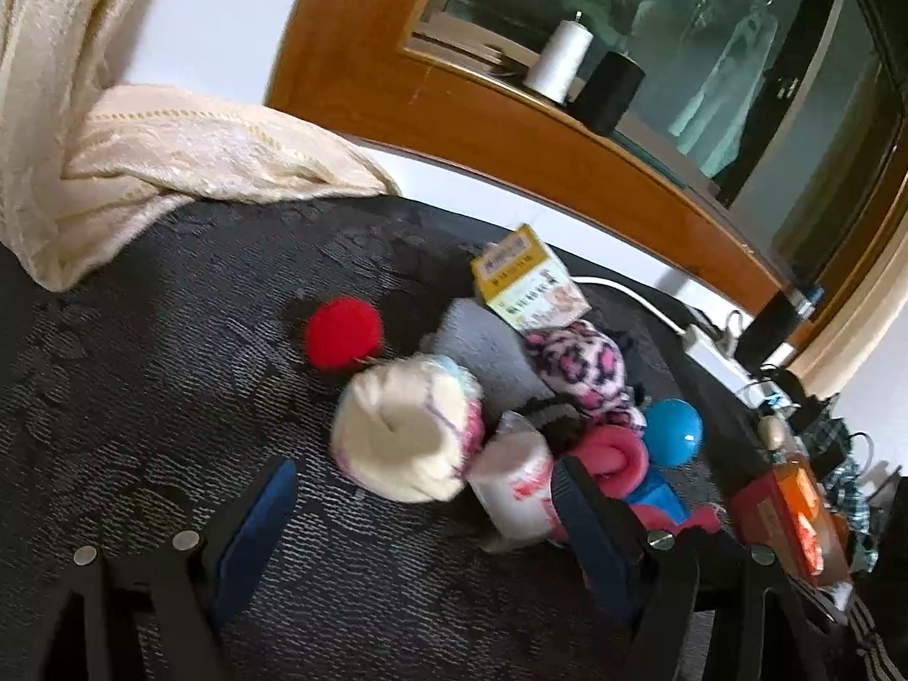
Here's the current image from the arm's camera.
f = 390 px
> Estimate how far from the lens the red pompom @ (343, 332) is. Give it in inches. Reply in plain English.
The distance between the lens and the red pompom @ (343, 332) is 7.5 in.
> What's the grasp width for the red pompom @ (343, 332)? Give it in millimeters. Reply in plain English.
A grasp on the red pompom @ (343, 332) requires a jaw opening of about 42 mm.
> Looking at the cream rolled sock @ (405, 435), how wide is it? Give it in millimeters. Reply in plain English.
The real width of the cream rolled sock @ (405, 435) is roughly 65 mm.
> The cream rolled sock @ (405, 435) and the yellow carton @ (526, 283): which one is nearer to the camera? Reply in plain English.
Of the cream rolled sock @ (405, 435) and the yellow carton @ (526, 283), the lower depth value goes to the cream rolled sock.
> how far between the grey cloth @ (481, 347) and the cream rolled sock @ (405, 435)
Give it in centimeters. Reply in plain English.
A string stretched from the grey cloth @ (481, 347) to the cream rolled sock @ (405, 435) would measure 7.4 cm.
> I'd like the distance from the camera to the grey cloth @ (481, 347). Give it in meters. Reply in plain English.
The camera sees the grey cloth @ (481, 347) at a depth of 0.208 m.
